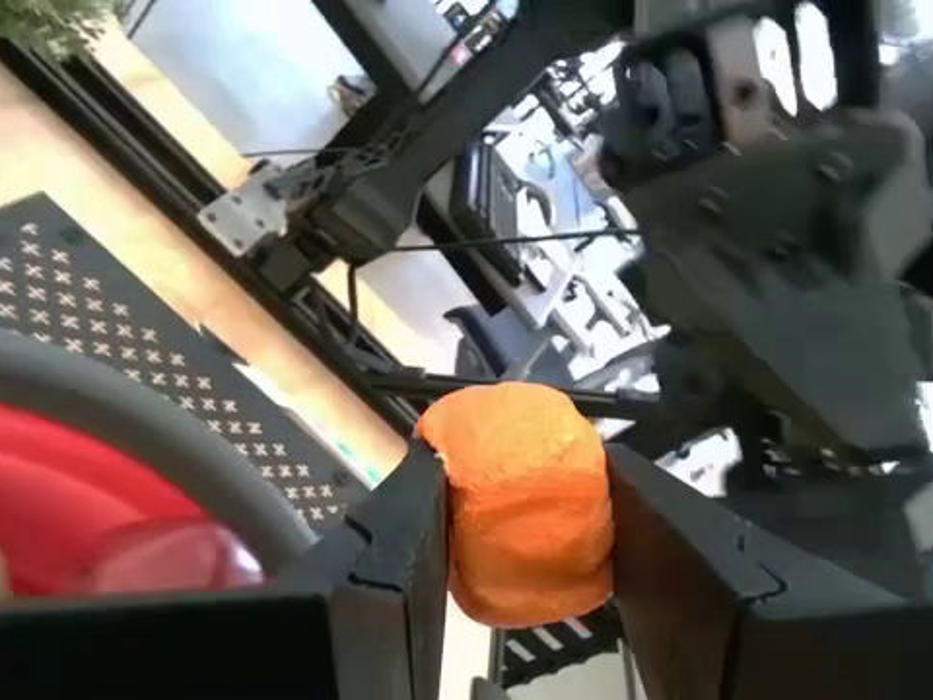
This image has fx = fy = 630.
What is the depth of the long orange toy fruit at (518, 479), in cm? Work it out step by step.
True size ~ 3.8 cm
Edges: (499, 385), (548, 621)
Apparent size = sqrt((548 - 499)**2 + (621 - 385)**2) = 241 px
Distance = focal length * true size / apparent size = 630 * 3.8 / 241 = 9.9 cm
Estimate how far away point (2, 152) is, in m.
0.44
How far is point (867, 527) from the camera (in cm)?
15.1
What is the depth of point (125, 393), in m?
0.16
